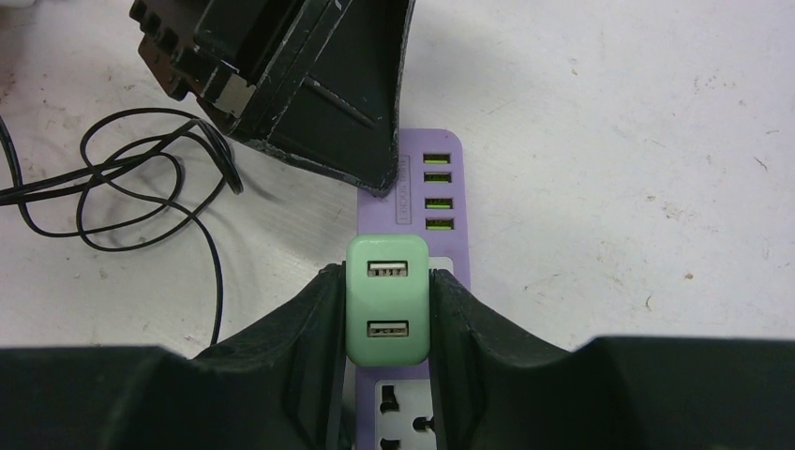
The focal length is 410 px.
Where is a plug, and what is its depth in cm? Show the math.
Pixel: (387, 285)
Endpoints: (388, 234), (388, 366)
Size in pixels = 366 - 234 = 132 px
Physical size ≈ 3.9 cm
Distance = focal length * physical size / size in pixels = 410 * 3.9 / 132 = 12.1 cm
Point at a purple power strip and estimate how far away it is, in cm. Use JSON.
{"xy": [396, 213], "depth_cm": 17.9}
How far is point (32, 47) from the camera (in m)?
0.218
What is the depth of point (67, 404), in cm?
3.0
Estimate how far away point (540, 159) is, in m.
0.226
